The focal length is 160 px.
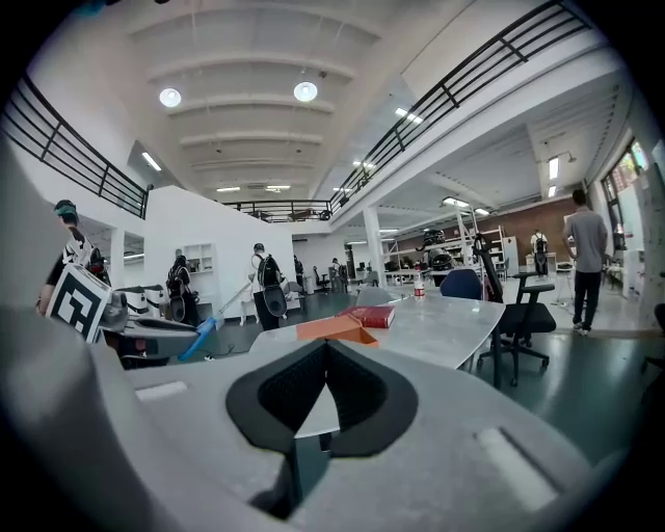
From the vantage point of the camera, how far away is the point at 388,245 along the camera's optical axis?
15.493 feet

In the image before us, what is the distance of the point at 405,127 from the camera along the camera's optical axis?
225.4cm

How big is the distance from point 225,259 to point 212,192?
5881 millimetres

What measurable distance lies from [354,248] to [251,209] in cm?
413.2

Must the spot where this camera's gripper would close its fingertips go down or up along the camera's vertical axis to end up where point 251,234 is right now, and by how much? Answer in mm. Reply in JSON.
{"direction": "up", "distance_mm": 749}

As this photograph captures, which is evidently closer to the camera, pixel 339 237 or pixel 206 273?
pixel 206 273

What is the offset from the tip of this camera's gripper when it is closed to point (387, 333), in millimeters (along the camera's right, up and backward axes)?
(241, -237, -493)

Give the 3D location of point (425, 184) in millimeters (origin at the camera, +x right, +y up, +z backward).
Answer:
(2142, 1780, -3020)

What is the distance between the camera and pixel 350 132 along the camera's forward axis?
382.4 centimetres

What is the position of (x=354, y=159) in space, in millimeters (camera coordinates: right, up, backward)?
(1007, 4323, -5821)

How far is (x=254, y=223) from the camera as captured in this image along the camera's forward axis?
356.5 cm

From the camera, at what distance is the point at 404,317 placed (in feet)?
2.379

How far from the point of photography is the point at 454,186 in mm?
2820

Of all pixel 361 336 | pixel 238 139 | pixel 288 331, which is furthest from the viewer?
pixel 238 139

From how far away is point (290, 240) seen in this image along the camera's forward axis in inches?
153.30

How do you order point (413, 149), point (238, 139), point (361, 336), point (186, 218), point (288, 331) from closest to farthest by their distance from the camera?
point (361, 336) → point (288, 331) → point (413, 149) → point (186, 218) → point (238, 139)

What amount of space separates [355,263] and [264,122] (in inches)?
238.70

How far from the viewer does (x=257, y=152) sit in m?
5.171

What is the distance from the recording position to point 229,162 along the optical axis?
16.913ft

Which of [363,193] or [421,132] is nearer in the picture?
[421,132]

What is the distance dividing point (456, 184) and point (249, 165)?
7.511 metres

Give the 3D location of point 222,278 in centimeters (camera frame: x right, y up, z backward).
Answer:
(-246.7, -36.5, -318.0)

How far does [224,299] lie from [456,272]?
4212 mm

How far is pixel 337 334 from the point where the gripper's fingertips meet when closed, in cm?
47.5

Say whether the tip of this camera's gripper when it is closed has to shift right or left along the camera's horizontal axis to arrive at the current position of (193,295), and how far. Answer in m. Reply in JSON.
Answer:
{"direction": "left", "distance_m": 2.667}

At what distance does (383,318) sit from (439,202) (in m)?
5.069
